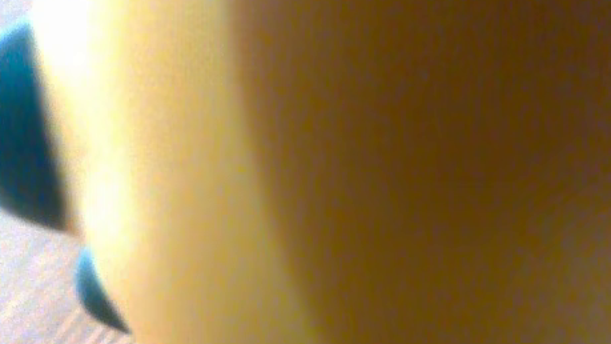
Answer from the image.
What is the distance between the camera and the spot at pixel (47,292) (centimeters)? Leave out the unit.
34
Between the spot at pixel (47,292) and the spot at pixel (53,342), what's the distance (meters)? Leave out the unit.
0.04
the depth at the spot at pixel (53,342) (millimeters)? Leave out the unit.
334
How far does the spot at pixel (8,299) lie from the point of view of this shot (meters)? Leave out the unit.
0.35
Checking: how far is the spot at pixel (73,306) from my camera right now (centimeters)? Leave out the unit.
33
